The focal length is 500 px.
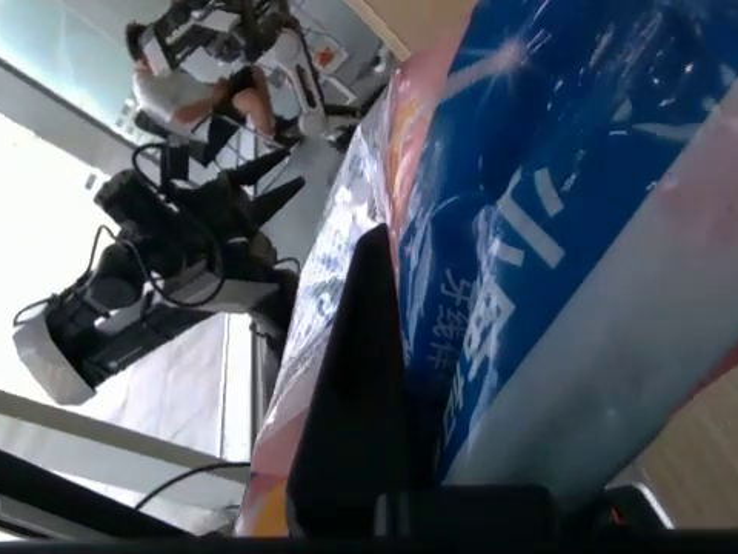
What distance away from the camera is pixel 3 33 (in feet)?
8.443

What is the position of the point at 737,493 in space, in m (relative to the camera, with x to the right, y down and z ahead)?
(0.248, 0.145, 0.341)

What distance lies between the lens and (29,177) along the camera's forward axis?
2.443 metres

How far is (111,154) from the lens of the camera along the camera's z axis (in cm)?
285.1

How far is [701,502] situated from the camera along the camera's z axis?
13.86 inches

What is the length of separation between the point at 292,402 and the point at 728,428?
0.379 meters

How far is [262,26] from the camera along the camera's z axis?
171.0 centimetres

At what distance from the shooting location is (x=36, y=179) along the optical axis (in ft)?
8.066

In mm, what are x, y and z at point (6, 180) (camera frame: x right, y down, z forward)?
(-1724, -459, 2352)

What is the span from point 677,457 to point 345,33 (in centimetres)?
327.2

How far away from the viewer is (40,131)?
2.612 metres

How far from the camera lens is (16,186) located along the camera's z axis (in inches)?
93.48

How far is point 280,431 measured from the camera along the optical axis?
109 mm

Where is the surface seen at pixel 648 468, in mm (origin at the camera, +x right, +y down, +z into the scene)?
(212, 146, 385)
